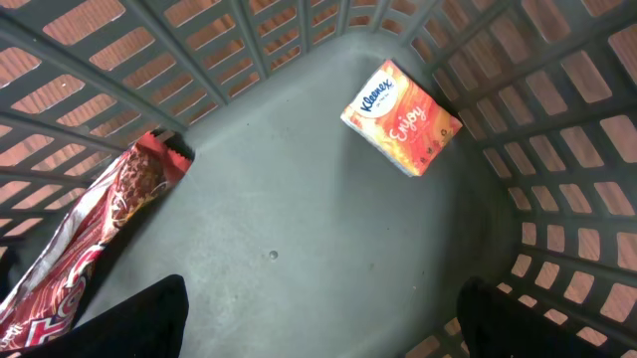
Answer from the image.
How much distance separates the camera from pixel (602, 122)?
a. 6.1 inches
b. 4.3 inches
a
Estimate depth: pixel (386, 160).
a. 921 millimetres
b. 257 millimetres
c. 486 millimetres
b
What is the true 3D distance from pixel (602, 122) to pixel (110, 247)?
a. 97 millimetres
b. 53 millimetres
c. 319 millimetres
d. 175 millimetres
c
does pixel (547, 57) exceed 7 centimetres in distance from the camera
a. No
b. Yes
b
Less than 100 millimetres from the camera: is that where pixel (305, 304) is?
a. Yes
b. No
b
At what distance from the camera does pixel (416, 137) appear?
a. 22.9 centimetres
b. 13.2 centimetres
a
